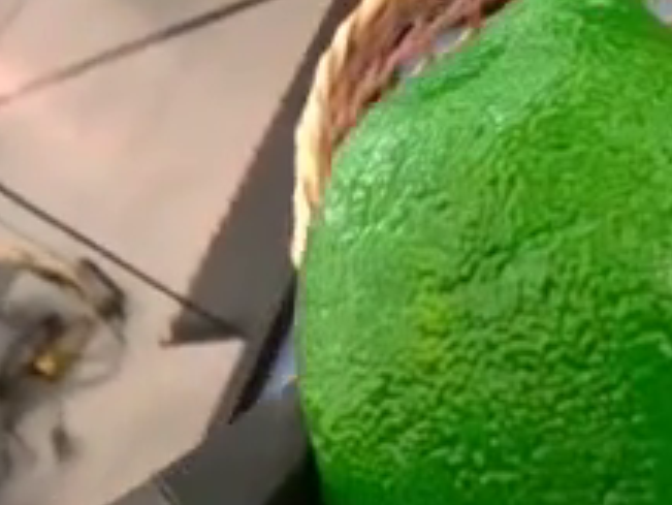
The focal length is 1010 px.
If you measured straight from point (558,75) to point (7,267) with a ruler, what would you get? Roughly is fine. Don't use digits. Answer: Three hundred thirty-five centimetres.
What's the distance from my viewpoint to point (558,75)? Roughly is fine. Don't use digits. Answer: Seven centimetres.
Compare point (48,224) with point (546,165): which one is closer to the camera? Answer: Point (546,165).
